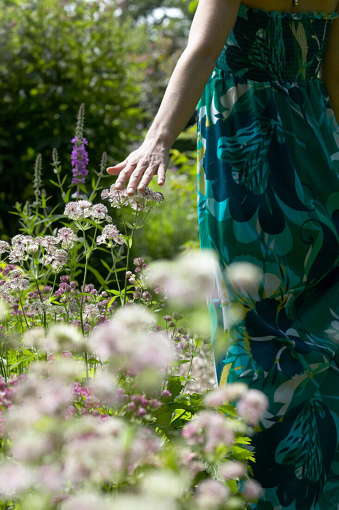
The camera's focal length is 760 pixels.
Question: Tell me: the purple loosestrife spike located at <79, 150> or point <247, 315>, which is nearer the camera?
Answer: point <247, 315>

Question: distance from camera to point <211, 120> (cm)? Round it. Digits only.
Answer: 184

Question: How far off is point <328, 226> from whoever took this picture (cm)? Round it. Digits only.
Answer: 181

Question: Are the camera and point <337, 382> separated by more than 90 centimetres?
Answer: yes

